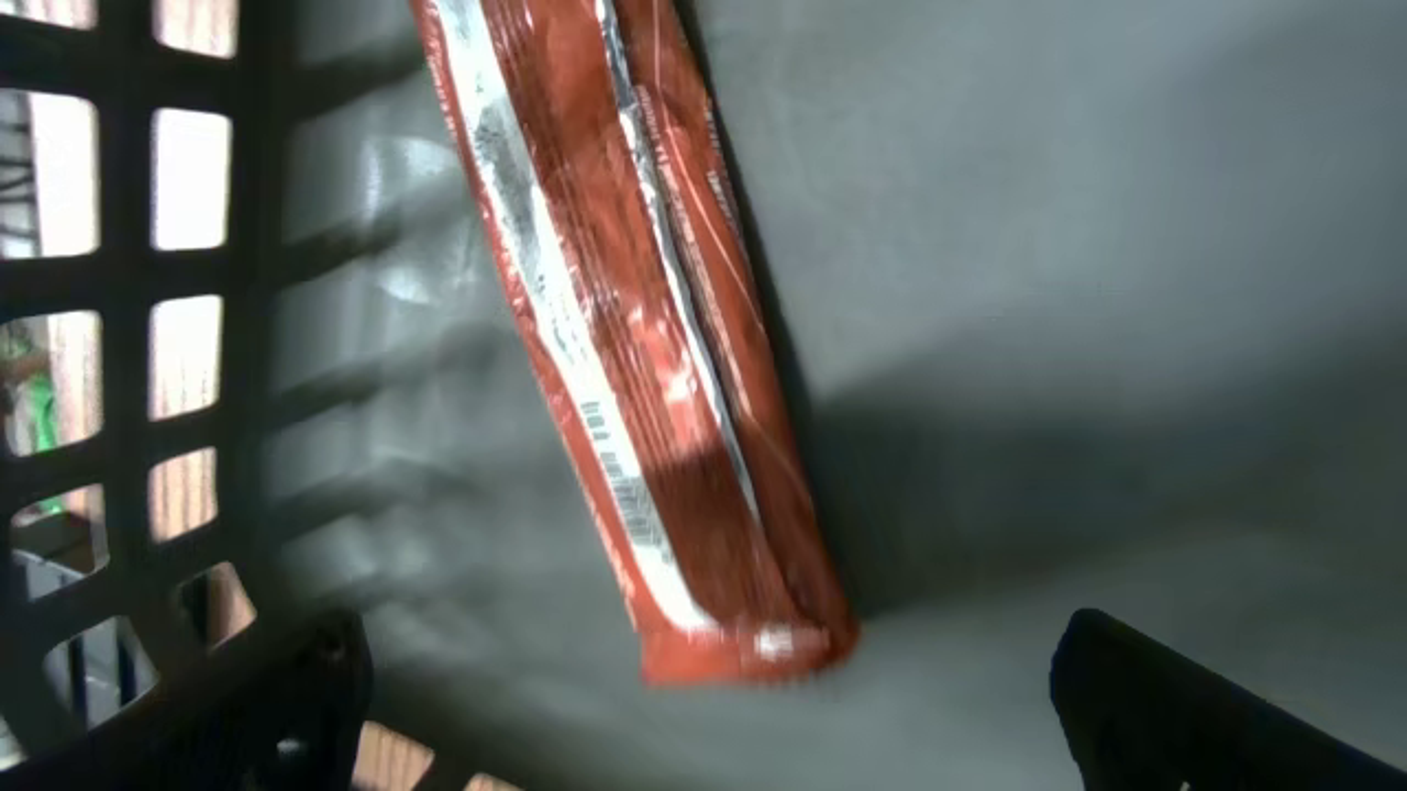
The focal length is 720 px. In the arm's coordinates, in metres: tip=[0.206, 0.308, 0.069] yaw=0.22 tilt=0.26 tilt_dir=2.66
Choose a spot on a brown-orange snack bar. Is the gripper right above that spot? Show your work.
Brown-orange snack bar: at (568, 84)
Where the gripper would land: (745, 522)
Offset right in the picture: about -0.031 m
Offset up in the picture: about 0.076 m
Picture right, in the arm's axes = (cos(yaw), sin(yaw)) = (cos(0.22), sin(0.22)) = (0.976, 0.218)
Picture up, in the arm's axes = (-sin(yaw), cos(yaw)) = (-0.218, 0.976)
Move = offset right * picture right + offset up * picture up = -0.031 * (0.976, 0.218) + 0.076 * (-0.218, 0.976) = (-0.047, 0.067) m
Goal = tip + move = (0.206, 0.308) + (-0.047, 0.067) = (0.159, 0.375) m
Distance to move = sqrt((-0.047)^2 + 0.067^2) = 0.082 m
Lined up (within 0.02 m)? 0.082 >= 0.02, so no
